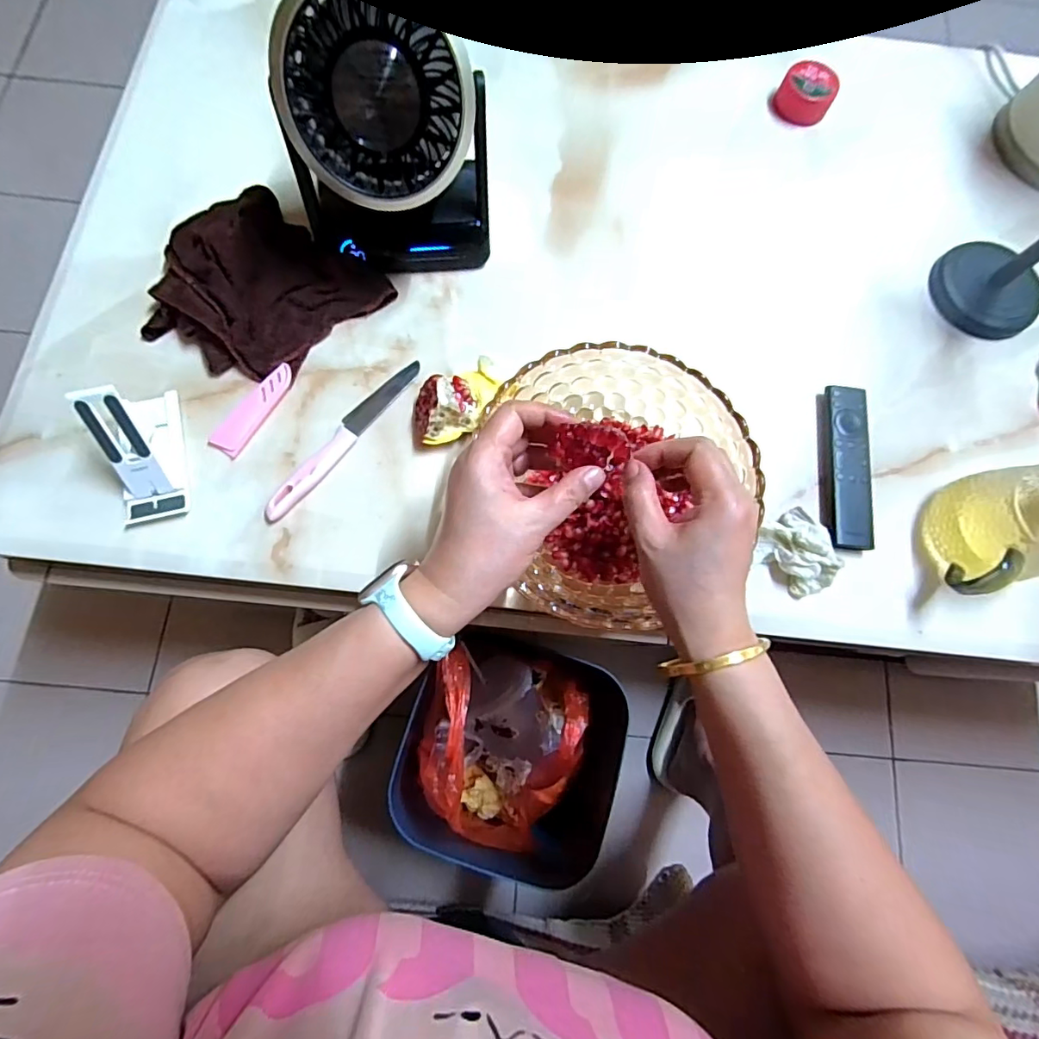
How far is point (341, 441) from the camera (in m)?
0.462
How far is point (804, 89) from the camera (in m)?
0.565
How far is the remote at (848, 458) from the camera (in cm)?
48.0
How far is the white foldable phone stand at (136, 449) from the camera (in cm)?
42.4
